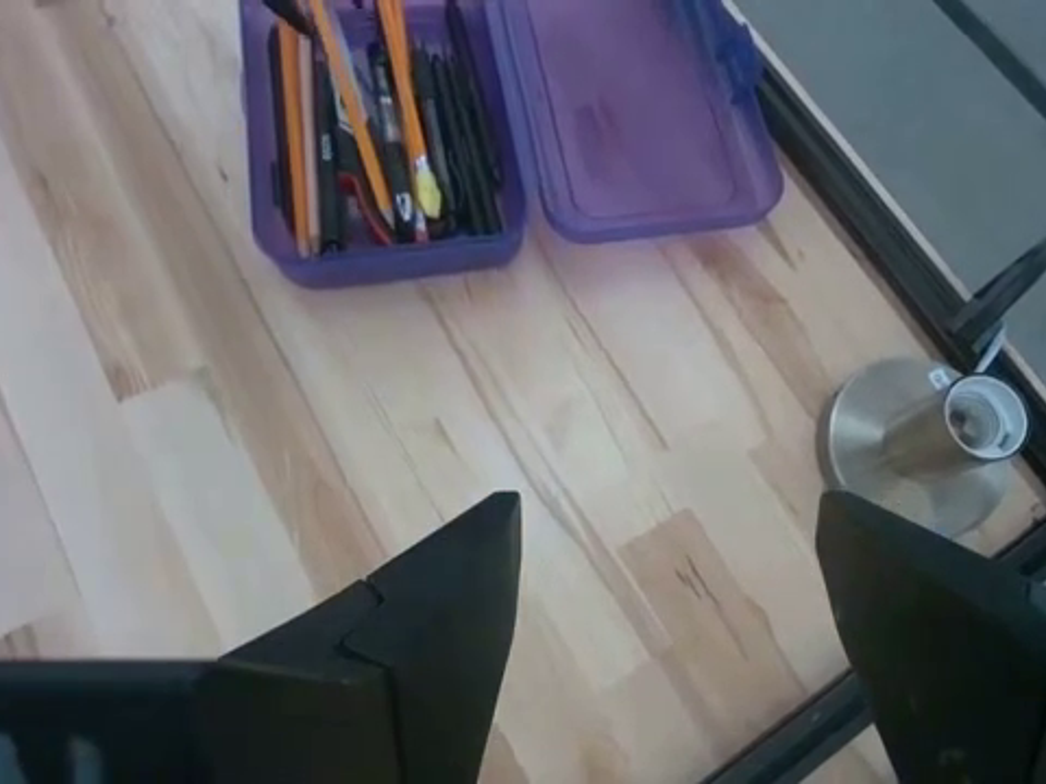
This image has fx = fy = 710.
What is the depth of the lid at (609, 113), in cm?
43.1
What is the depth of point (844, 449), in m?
0.368
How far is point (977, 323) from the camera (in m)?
0.391
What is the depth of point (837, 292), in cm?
41.8
